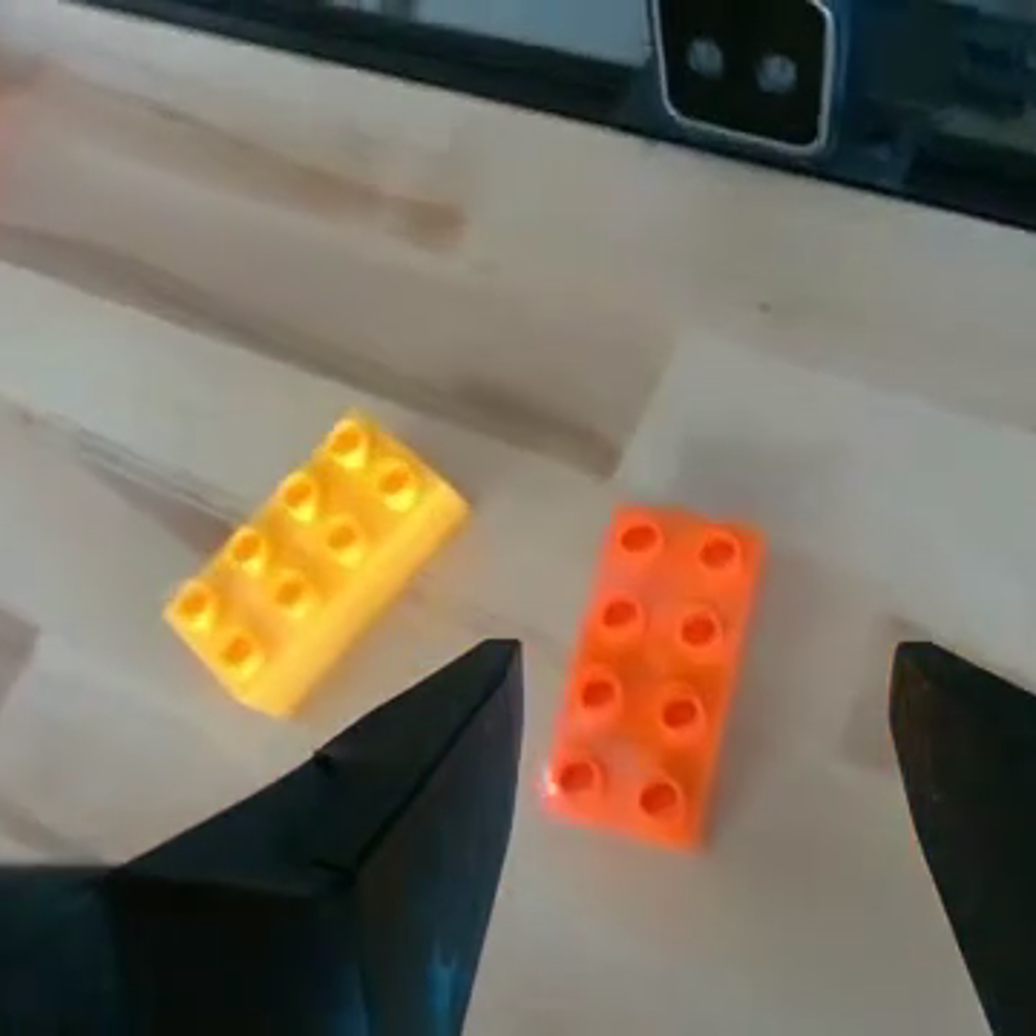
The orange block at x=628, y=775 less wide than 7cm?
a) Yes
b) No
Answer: a)
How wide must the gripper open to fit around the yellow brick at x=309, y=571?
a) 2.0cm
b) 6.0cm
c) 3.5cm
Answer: c)
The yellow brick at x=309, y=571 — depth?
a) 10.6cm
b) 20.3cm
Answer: b)
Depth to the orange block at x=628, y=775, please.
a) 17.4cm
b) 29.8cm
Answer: a)
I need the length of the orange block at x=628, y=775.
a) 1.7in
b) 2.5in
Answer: b)
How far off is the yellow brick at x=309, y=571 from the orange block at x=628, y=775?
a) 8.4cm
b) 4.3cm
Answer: a)
